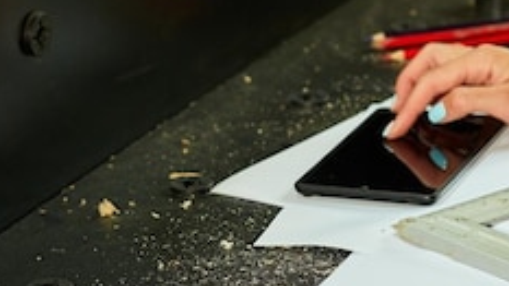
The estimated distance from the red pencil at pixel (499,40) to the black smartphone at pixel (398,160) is 0.3 m.
